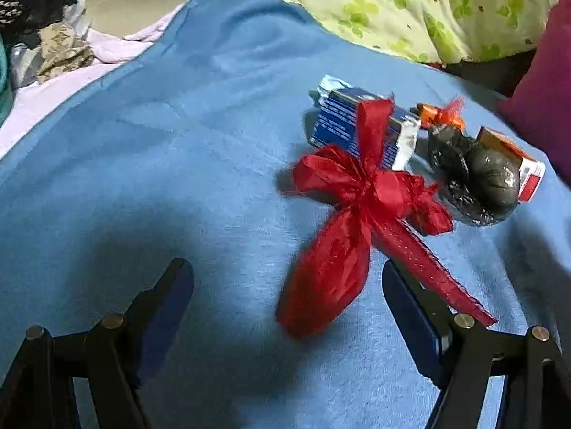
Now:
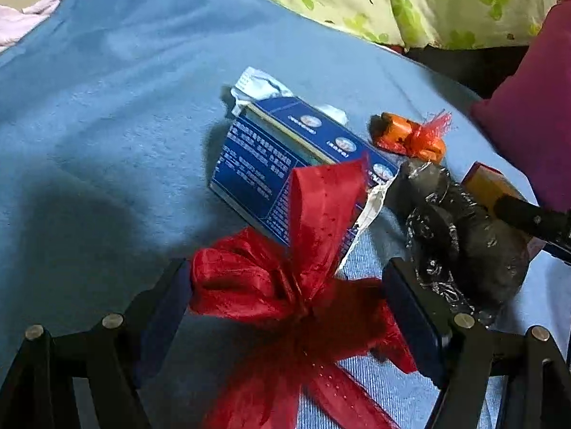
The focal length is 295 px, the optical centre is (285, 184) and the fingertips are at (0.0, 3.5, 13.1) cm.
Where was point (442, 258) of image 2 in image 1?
[459, 178]
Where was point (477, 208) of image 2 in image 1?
[479, 145]
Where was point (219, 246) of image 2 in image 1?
[316, 154]
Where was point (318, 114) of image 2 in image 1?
[372, 95]
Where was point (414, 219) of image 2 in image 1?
[437, 154]
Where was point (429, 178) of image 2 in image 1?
[447, 133]
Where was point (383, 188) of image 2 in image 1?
[414, 133]
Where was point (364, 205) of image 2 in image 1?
[400, 131]
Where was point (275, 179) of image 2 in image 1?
[351, 127]
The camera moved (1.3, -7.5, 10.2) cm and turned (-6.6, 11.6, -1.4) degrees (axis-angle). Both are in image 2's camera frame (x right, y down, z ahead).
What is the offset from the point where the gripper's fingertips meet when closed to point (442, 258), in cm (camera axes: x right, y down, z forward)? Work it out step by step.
Match in image 1: (459, 178)
Lens distortion: too large to triangulate
Depth: about 15.4 cm
Right of the camera: about 9.3 cm
Down from the camera: about 4.4 cm
From the fingertips = (right, down, depth) - fingertips = (9.3, 4.4, 15.4) - (0.0, 3.5, 13.1) = (9.3, 0.9, 2.3) cm
If I closed now, would that point be between the fingertips? no
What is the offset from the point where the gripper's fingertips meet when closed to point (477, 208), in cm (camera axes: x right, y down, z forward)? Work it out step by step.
Match in image 1: (479, 145)
Lens distortion: too large to triangulate
Depth: about 15.6 cm
Right of the camera: about 12.0 cm
Down from the camera: about 1.5 cm
From the fingertips = (right, down, depth) - fingertips = (12.0, 1.5, 15.6) - (0.0, 3.5, 13.1) = (12.0, -2.0, 2.5) cm
If I closed now, would that point be between the fingertips? no
